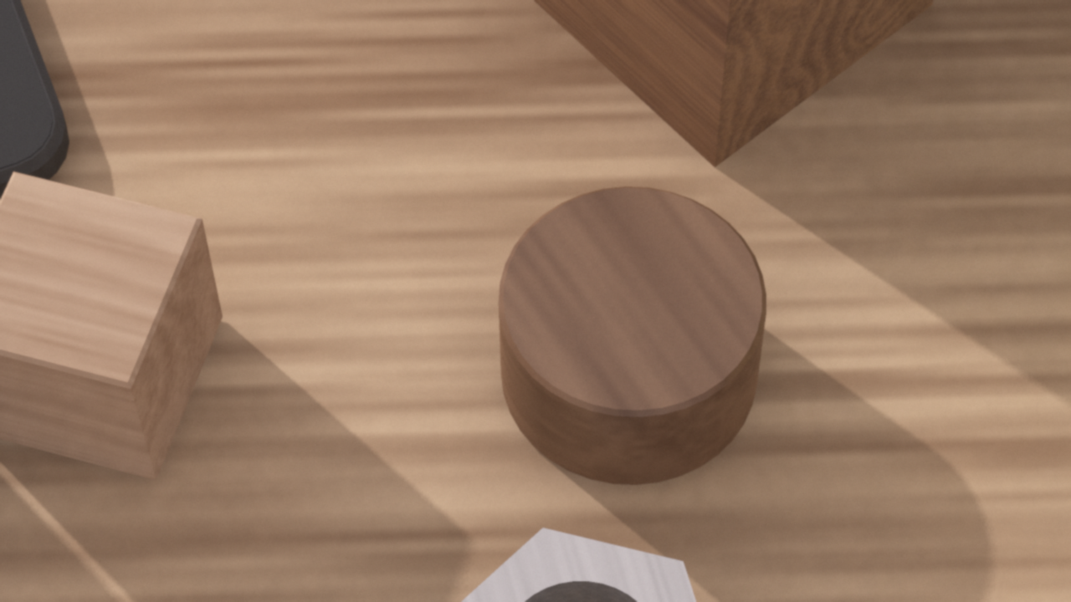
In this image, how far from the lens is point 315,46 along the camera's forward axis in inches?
19.37

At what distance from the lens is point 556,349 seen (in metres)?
0.431

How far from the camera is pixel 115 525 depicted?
1.454ft

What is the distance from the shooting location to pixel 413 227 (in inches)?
18.59

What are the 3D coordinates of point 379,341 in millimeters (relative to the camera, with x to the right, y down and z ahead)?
(-26, 7, 461)

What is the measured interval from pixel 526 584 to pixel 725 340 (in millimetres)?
51

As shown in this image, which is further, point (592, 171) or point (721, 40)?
point (592, 171)

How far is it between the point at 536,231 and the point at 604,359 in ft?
0.086

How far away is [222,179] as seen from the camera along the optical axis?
47.8 centimetres

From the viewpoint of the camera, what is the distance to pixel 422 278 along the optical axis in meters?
0.467

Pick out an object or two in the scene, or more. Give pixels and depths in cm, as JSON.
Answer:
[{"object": "cylinder", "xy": [631, 334], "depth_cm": 43.2}]

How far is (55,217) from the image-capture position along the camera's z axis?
43.5 centimetres

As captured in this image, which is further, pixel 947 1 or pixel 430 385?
pixel 947 1

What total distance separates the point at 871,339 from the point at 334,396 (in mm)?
91

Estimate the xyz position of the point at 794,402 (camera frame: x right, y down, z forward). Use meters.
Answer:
(0.043, 0.017, 0.454)

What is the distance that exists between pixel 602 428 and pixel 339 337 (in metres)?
0.055

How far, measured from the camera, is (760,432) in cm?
45.1

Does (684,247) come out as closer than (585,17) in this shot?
Yes
